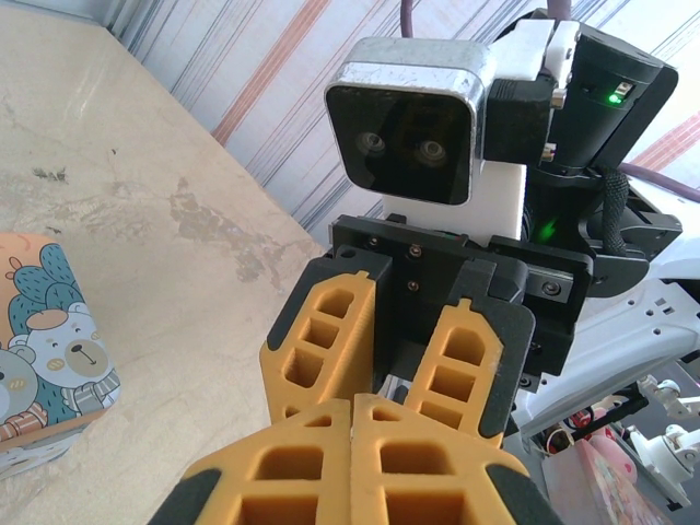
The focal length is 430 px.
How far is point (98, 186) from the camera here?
1.472 feet

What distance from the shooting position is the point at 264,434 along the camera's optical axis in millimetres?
73

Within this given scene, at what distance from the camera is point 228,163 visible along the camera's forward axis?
67.7cm

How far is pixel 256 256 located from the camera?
1.856ft

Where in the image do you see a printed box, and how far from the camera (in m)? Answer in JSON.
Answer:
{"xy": [44, 339], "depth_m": 0.237}

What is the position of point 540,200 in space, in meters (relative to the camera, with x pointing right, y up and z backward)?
(0.101, 0.030, -0.219)

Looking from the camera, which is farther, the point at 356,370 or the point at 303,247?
the point at 303,247

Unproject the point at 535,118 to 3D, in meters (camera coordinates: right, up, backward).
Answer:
(0.047, 0.035, -0.104)

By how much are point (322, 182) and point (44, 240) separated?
513 millimetres

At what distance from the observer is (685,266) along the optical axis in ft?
0.963

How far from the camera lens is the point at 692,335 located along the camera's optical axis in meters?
0.379

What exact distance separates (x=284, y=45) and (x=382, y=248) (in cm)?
65.0

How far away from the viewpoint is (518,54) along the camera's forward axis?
0.108 m

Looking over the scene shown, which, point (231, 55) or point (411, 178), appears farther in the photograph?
point (231, 55)

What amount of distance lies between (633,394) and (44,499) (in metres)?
0.904

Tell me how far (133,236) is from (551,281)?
1.353 feet

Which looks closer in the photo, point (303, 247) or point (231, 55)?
point (303, 247)

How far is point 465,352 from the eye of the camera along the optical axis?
12.0cm
